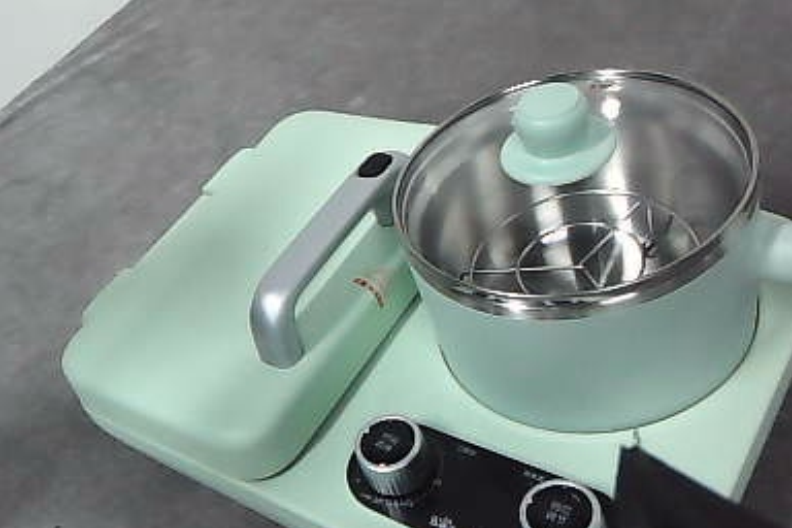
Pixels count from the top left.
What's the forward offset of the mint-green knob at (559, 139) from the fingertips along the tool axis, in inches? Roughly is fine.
11
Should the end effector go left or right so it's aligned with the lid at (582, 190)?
right
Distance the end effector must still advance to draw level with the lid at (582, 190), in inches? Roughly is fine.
12
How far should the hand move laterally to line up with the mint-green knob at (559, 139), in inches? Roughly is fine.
4 to the right
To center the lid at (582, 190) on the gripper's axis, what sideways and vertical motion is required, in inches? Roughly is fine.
5 to the right; 2 down
